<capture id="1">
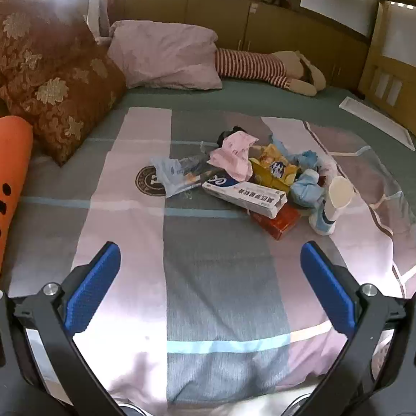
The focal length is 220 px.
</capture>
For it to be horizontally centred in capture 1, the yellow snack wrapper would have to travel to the left.
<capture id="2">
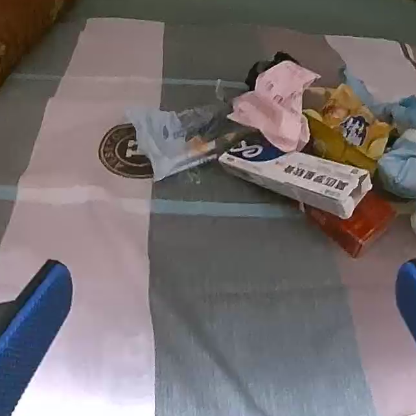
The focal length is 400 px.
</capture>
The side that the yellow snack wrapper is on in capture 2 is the right.
